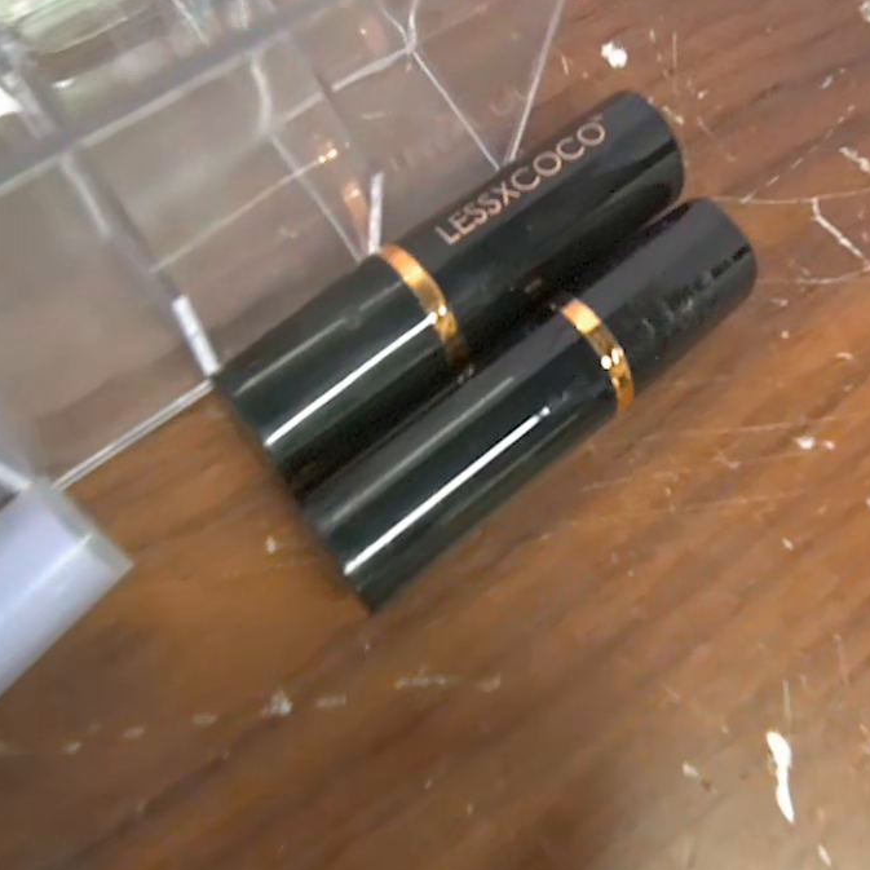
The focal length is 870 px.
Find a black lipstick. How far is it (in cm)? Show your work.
Pixel: (397, 507)
Endpoints: (335, 557), (740, 233)
Size in pixels = √((740 - 335)² + (557 - 233)²) = 519 px
Real size ≈ 8.0 cm
Distance from the camera = focal length · real size / size in pixels = 870 · 8.0 / 519 = 13.4 cm
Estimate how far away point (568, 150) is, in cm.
14.2
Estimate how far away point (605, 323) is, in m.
0.14
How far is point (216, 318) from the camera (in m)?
0.14
